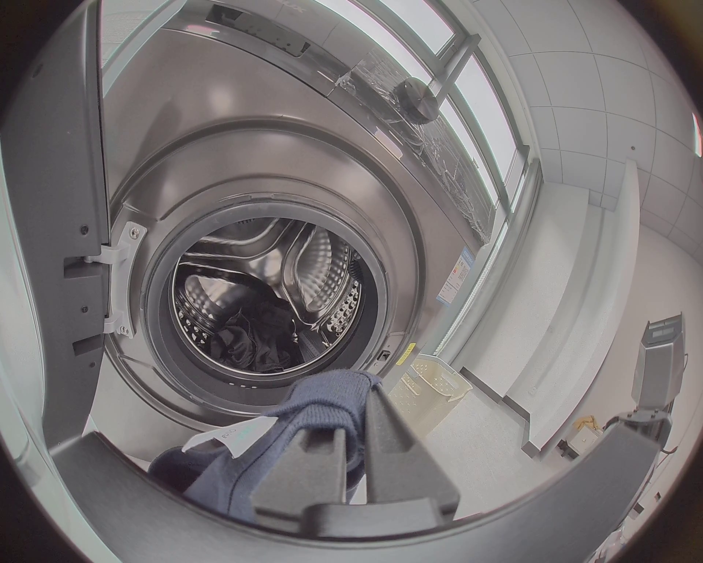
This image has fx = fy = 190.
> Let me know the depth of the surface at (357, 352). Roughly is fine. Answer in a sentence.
The range from the camera to the surface at (357, 352) is 12 inches.
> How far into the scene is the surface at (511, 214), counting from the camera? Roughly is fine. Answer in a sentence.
By my estimate, the surface at (511, 214) is 69 inches from the camera.
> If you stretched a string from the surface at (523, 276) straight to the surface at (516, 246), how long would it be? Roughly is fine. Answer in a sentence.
From the surface at (523, 276) to the surface at (516, 246) it is 14 inches.
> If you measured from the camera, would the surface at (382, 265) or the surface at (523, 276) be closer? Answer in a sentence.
Measured from the camera, the closer of the surface at (382, 265) and the surface at (523, 276) is the surface at (382, 265).
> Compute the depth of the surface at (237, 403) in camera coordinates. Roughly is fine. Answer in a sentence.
The surface at (237, 403) has a depth from the camera of 9 inches.
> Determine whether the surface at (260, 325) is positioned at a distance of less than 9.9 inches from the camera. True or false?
False.
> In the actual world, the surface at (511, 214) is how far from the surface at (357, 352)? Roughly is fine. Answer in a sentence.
As the crow flies, the surface at (511, 214) to the surface at (357, 352) is 100 inches.
